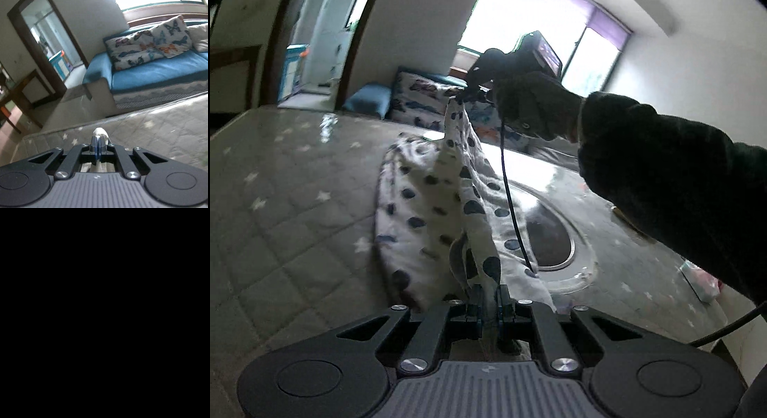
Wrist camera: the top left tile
- further back: the blue sofa located at (162, 71) or the doorway located at (51, 47): the doorway
- the point at (48, 65) depth from viewpoint: 208.1 cm
- additional distance the point at (103, 26) beyond the point at (45, 172): 139.6 cm
- the point at (113, 96) depth estimate: 109.6 cm
